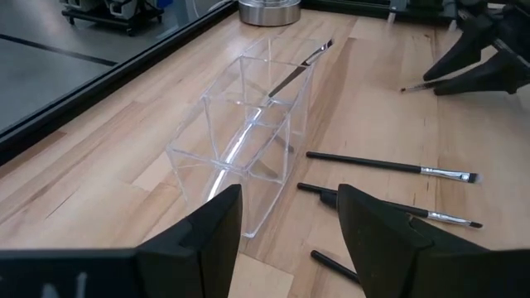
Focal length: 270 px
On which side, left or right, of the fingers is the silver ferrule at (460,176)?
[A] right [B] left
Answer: [A] right
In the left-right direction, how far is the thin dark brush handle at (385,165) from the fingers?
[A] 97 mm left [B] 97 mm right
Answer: [B] 97 mm right
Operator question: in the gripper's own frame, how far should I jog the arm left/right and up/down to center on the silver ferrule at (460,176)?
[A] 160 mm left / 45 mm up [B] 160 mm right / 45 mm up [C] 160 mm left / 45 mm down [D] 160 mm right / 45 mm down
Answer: [D] 160 mm right / 45 mm down
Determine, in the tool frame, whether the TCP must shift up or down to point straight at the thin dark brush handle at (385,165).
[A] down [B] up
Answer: [A] down
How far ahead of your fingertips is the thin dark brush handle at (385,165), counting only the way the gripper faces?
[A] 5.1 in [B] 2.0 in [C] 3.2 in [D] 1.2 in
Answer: [A] 5.1 in
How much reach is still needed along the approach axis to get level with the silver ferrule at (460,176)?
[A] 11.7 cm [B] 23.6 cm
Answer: [A] 11.7 cm
